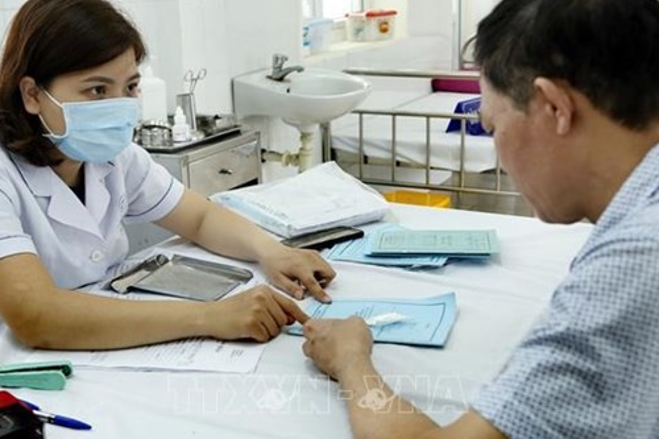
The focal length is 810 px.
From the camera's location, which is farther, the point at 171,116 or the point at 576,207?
the point at 171,116

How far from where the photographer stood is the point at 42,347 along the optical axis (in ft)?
3.84

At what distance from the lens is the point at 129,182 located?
1.62 meters

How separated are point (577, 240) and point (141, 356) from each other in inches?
34.5

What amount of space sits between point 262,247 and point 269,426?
0.58m

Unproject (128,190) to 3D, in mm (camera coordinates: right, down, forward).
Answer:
(-405, -58, 1620)

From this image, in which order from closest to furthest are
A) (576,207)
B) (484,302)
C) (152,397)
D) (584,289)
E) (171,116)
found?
(584,289)
(576,207)
(152,397)
(484,302)
(171,116)

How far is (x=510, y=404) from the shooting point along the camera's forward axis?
2.42ft

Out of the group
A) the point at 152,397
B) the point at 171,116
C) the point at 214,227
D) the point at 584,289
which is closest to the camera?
the point at 584,289

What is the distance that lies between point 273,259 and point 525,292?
17.4 inches

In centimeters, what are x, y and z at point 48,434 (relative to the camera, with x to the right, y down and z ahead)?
(-33, 25, 93)

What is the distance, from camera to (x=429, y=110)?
3807 millimetres

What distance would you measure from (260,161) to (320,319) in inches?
65.1

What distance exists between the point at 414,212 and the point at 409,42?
2752 mm

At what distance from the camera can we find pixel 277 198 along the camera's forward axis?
175cm

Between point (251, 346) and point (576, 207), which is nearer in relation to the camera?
point (576, 207)

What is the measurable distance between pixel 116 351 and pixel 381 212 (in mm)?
728

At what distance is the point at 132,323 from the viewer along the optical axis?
45.8 inches

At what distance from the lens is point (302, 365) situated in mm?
1105

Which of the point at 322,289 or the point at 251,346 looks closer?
the point at 251,346

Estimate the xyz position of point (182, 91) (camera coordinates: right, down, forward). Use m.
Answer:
(-0.51, -0.44, 2.77)

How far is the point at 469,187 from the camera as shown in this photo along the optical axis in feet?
11.2

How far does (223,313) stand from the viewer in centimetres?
117
